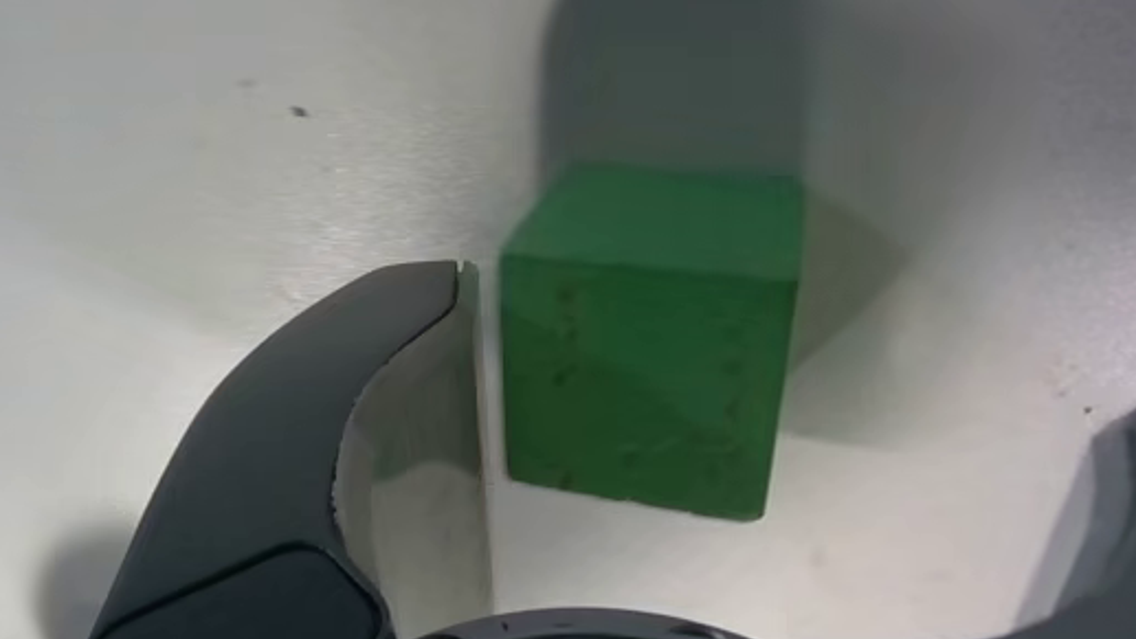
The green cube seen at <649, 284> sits 103 mm from the camera.
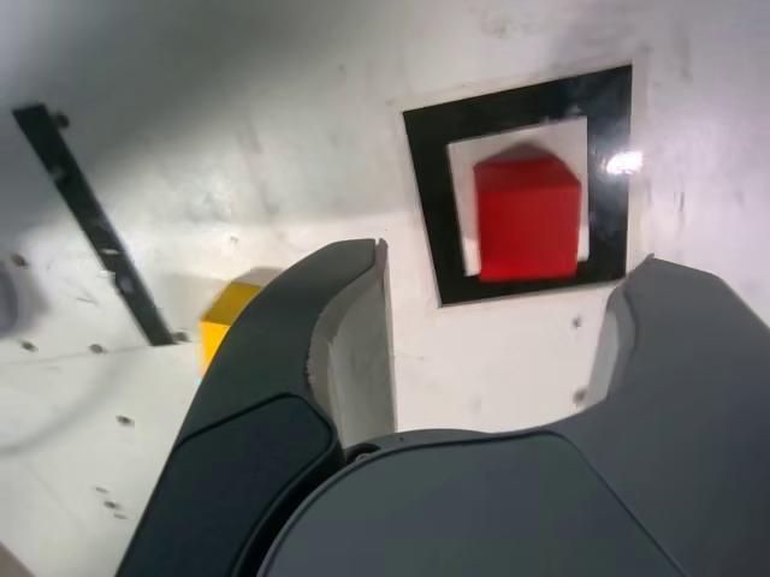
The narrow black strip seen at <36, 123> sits 233 mm from the camera.
